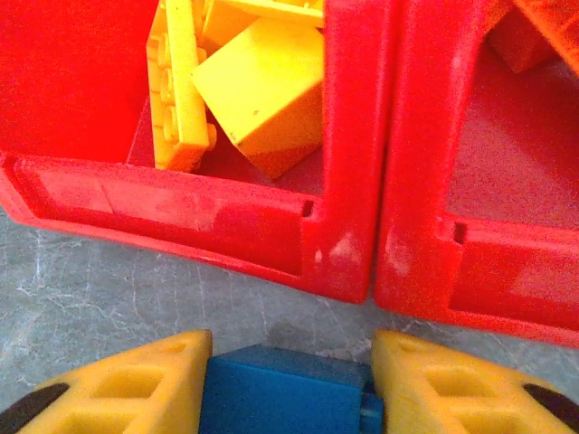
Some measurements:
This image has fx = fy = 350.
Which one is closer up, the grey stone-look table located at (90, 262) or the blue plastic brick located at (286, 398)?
The blue plastic brick.
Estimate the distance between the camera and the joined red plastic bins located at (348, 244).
71 millimeters.
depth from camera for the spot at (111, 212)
102 millimeters.
